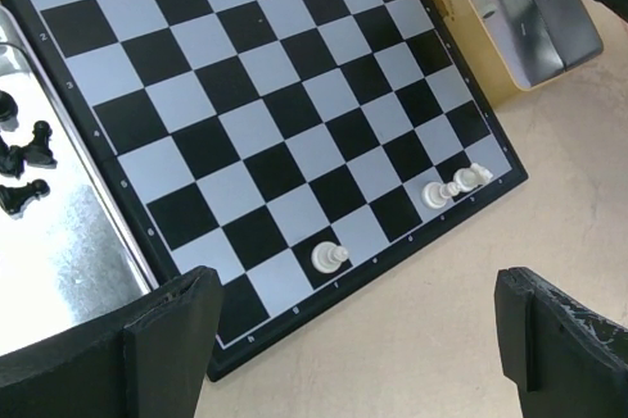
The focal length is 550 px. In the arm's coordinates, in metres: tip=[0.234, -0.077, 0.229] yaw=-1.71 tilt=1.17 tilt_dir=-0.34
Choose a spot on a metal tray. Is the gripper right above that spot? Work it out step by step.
Metal tray: pixel (69, 273)
Spot straight below the gripper: (226, 318)
Gap right in the image ≈ -0.088 m
Gap up in the image ≈ 0.022 m
Image right, in the arm's axes = (cos(yaw), sin(yaw)) = (cos(-1.71), sin(-1.71)) = (-0.139, -0.990)
Image up, in the arm's axes = (-sin(yaw), cos(yaw)) = (0.990, -0.139)
Move = gap right × image right + gap up × image up = -0.088 × (-0.139, -0.990) + 0.022 × (0.990, -0.139) = (0.034, 0.084) m
Target = tip + move = (0.234, -0.077) + (0.034, 0.084) = (0.268, 0.007) m
Length of the move = √(0.034² + 0.084²) = 0.091 m
Lined up (within 0.02 m)? 0.091 ≥ 0.02, so no
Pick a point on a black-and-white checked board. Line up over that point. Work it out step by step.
Black-and-white checked board: pixel (258, 72)
Spot straight below the gripper: (226, 318)
Gap right in the image ≈ 0.004 m
Gap up in the image ≈ 0.158 m
Image right, in the arm's axes = (cos(yaw), sin(yaw)) = (cos(-1.71), sin(-1.71)) = (-0.139, -0.990)
Image up, in the arm's axes = (-sin(yaw), cos(yaw)) = (0.990, -0.139)
Move = gap right × image right + gap up × image up = 0.004 × (-0.139, -0.990) + 0.158 × (0.990, -0.139) = (0.156, -0.026) m
Target = tip + move = (0.234, -0.077) + (0.156, -0.026) = (0.390, -0.103) m
Length of the move = √(0.156² + (-0.026)²) = 0.158 m
Already lined up (within 0.02 m)? 0.158 ≥ 0.02, so no
